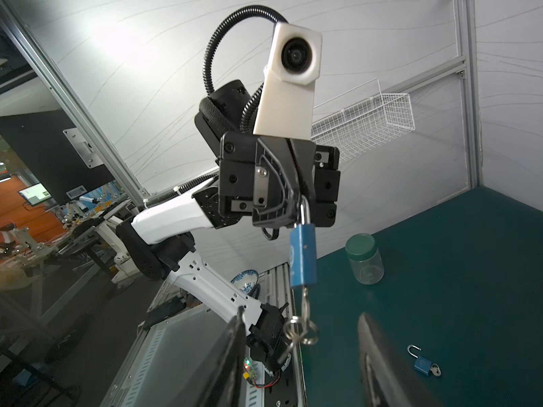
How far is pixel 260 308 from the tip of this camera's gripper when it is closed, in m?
0.44

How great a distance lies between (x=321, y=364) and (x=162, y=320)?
0.64 m

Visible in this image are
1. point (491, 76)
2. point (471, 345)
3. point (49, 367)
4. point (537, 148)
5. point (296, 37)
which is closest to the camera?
point (296, 37)

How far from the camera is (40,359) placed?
258.5cm

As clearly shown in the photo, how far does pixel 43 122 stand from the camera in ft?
2.28

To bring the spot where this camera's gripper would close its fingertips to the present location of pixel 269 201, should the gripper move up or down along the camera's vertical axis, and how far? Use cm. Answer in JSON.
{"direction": "up", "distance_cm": 4.9}

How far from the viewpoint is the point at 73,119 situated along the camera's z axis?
0.65 metres

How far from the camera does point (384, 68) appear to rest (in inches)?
23.72

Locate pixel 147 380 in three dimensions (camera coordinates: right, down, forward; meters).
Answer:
(-0.338, 0.461, 0.710)

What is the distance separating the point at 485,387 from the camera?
34.4cm

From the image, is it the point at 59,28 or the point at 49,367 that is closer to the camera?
the point at 59,28

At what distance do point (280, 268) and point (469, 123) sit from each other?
0.77 m

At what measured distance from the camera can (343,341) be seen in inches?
20.61

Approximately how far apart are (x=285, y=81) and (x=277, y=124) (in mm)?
29

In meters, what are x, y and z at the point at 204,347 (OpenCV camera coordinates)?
(-0.187, 0.388, 0.707)

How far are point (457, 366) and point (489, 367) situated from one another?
0.157ft

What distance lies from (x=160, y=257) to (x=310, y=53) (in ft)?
1.38

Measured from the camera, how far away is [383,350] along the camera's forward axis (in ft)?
0.23

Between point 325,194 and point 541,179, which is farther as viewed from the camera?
point 541,179

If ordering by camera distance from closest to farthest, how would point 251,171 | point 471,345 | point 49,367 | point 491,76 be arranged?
point 251,171
point 471,345
point 491,76
point 49,367

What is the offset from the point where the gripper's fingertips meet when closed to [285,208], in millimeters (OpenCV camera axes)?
(-3, -45, 40)

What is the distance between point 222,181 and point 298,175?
0.251 ft

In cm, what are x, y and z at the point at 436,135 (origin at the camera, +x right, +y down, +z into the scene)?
(53.4, -20.7, 66.8)

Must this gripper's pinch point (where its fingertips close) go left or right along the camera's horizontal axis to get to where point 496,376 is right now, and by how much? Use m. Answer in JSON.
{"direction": "right", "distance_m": 0.367}

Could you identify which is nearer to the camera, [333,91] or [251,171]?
[251,171]

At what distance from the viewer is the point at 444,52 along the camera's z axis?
0.58m

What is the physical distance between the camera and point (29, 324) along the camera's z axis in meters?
2.69
